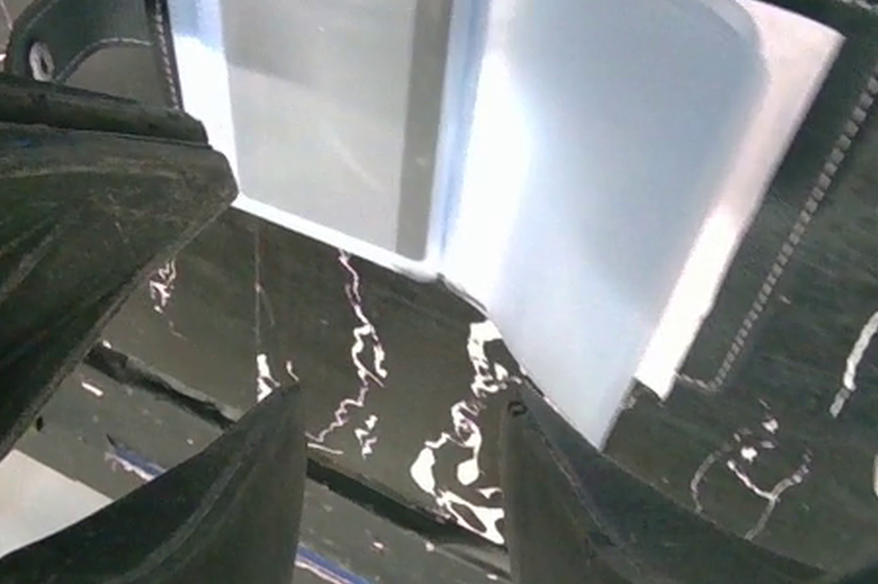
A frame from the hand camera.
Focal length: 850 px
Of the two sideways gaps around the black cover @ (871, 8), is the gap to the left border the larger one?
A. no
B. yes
B
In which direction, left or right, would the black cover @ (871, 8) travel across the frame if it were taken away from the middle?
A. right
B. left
A
